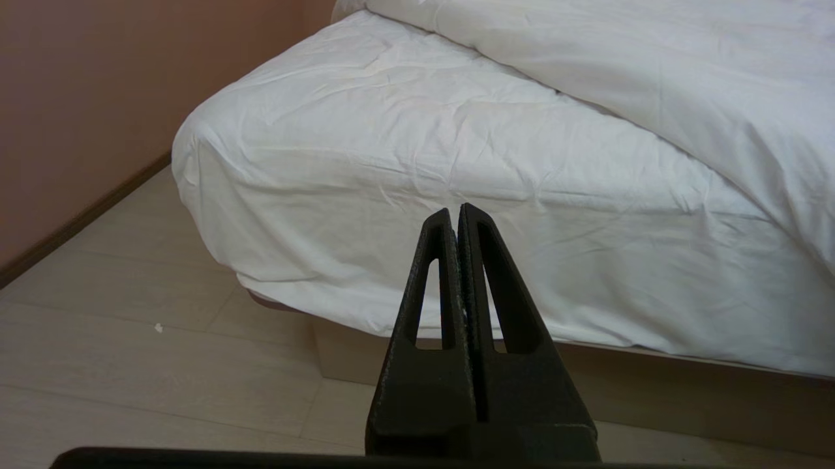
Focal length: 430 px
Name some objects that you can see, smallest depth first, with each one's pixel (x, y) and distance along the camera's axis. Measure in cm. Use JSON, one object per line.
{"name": "white blanket", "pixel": [746, 88], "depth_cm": 49.3}
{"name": "white blanket", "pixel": [314, 176], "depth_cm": 53.9}

